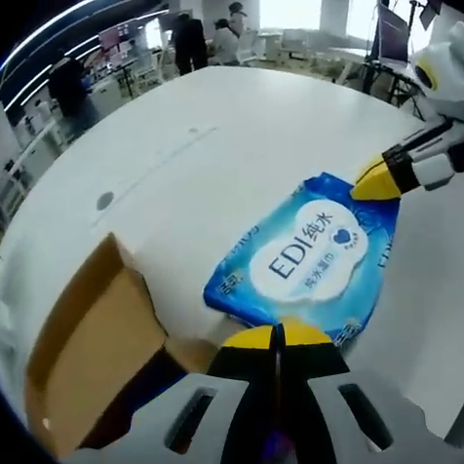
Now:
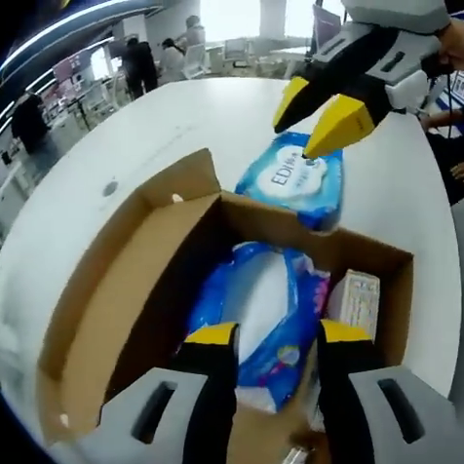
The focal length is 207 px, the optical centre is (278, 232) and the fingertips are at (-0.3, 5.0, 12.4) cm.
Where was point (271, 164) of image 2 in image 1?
[282, 231]
